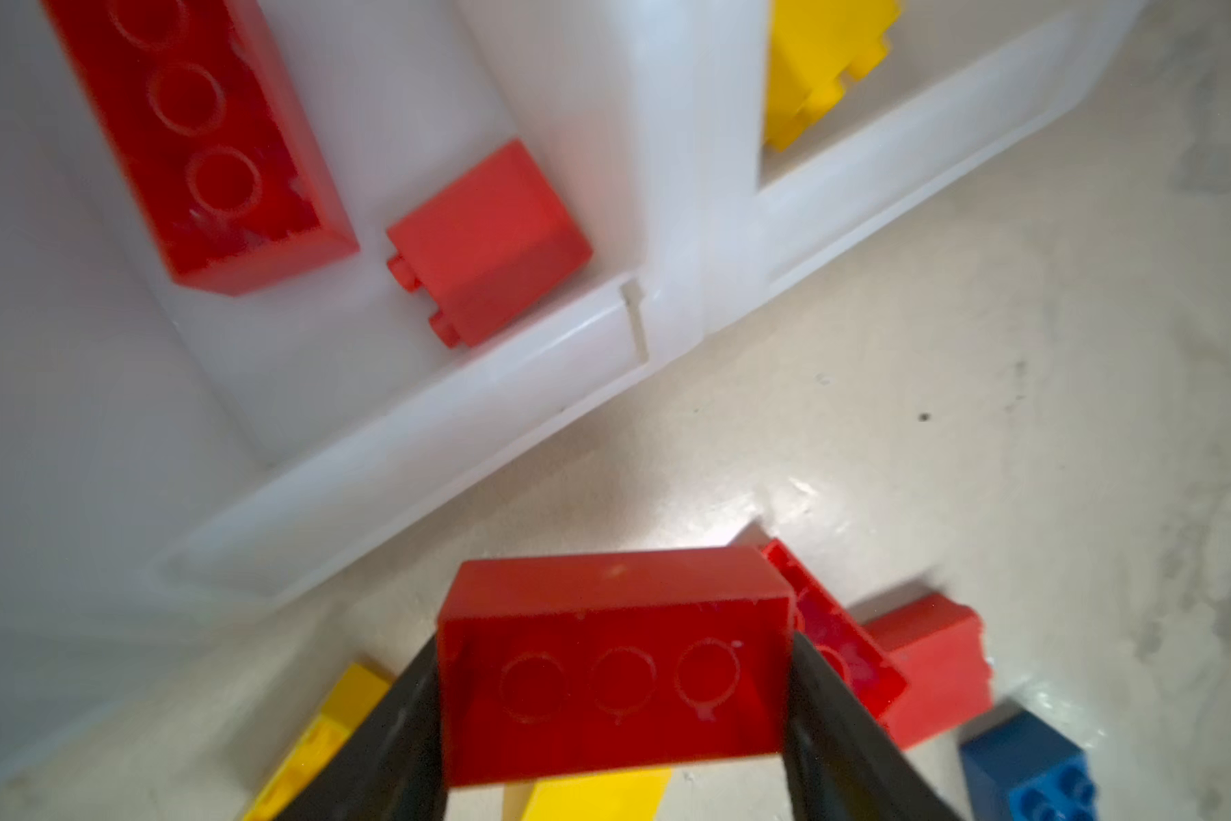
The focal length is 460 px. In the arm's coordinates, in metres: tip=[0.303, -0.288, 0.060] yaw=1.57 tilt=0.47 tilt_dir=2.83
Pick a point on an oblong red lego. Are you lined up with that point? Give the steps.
Oblong red lego: pixel (615, 668)
Going straight down, the gripper lands at: (623, 663)
Offset right in the picture ≈ -0.004 m
Offset up in the picture ≈ 0.007 m
Picture right, in the arm's axes = (cos(yaw), sin(yaw)) = (cos(1.57), sin(1.57)) = (0.001, 1.000)
Picture up, in the arm's axes = (-sin(yaw), cos(yaw)) = (-1.000, 0.001)
Move = offset right × picture right + offset up × picture up = -0.004 × (0.001, 1.000) + 0.007 × (-1.000, 0.001) = (-0.007, -0.004) m
New position = tip + move = (0.303, -0.288) + (-0.007, -0.004) = (0.296, -0.292) m
Length of the move = √((-0.007)² + (-0.004)²) = 0.008 m
Lined up (within 0.02 m)? 0.008 < 0.02, so yes
